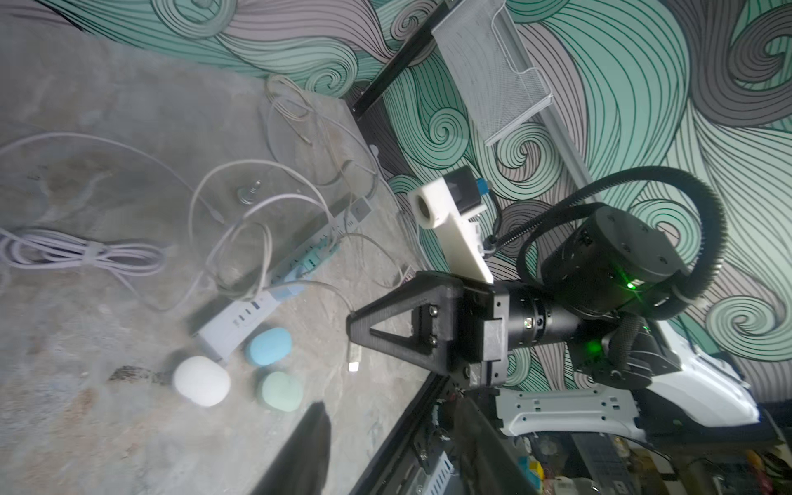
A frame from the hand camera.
[request] Measuring sideways from the power strip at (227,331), which edge of the frame, right or left, could a ruler reach in the shortest distance?
[A] right
[B] left
[reply] [B] left
[request] Scanning this image right to left, as in Arabic, would you reach the pale blue charger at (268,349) before or after the centre?
[A] before
[B] after
[reply] [B] after
